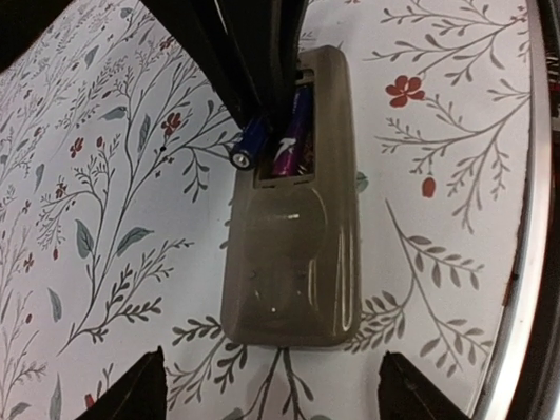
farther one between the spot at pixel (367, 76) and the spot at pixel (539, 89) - the spot at pixel (367, 76)
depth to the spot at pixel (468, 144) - 13.0 cm
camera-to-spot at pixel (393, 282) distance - 12.3 cm
